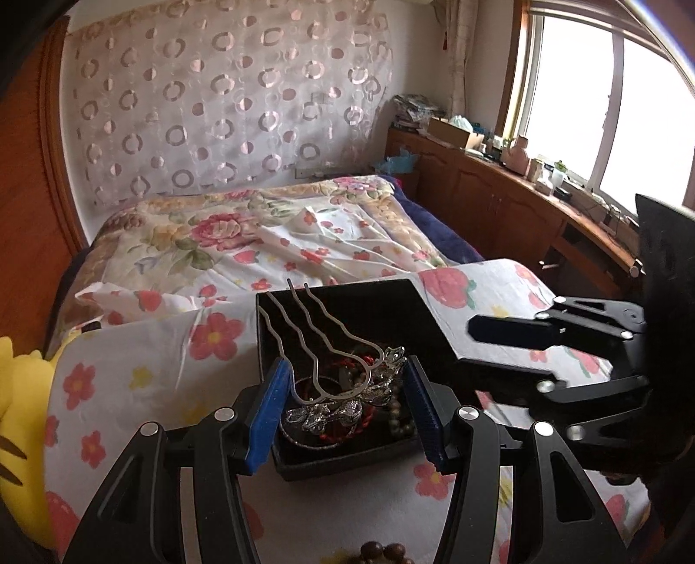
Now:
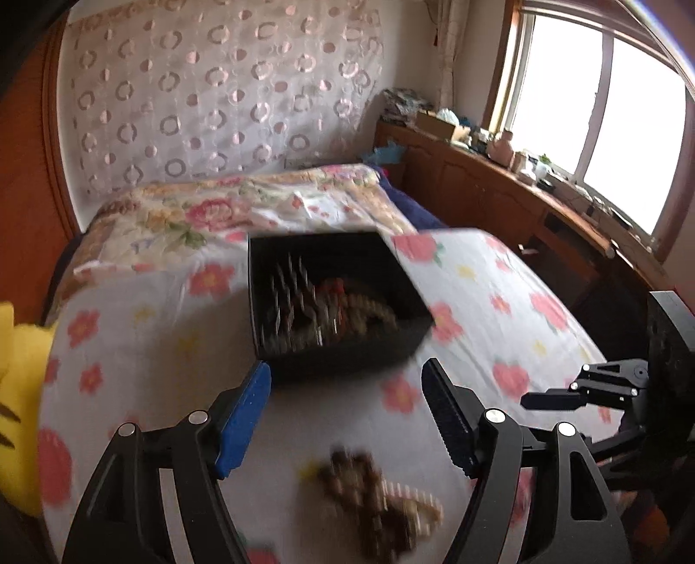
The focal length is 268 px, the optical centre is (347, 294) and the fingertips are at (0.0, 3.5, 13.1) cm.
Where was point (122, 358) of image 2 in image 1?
[122, 426]
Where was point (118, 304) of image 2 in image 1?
[115, 360]
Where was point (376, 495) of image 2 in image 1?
out of view
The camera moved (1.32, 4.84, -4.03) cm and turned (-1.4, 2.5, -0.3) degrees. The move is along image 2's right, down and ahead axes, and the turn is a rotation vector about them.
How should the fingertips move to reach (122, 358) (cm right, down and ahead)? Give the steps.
Same point in image 1: (122, 426)
Lens distortion: too large to triangulate
Depth by eye ~ 17.5 cm
Right of the camera ~ -20.6 cm
Down from the camera ~ 5.8 cm
From the fingertips = (right, down, depth) - fingertips = (-20.6, 5.8, 17.5) - (0.0, 3.5, 13.1) = (-20.6, 2.3, 4.4) cm
Between the fingers? no
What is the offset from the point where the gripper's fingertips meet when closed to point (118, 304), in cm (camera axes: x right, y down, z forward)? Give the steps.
Same point in image 1: (115, 360)
Lens distortion: too large to triangulate
Depth by eye ~ 21.4 cm
Right of the camera ~ -25.2 cm
Down from the camera ~ 1.0 cm
From the fingertips = (right, down, depth) - fingertips = (-25.2, 1.0, 21.4) - (0.0, 3.5, 13.1) = (-25.2, -2.5, 8.3) cm
Between the fingers? no
